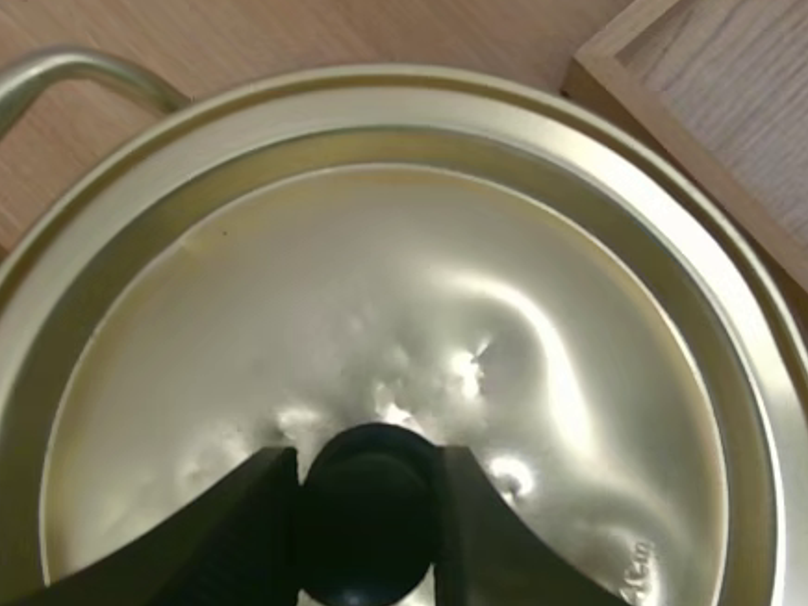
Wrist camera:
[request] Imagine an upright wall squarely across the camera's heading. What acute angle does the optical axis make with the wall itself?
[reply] About 8°.
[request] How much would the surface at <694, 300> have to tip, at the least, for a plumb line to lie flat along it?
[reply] About 67°.
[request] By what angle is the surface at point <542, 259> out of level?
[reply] About 2°.
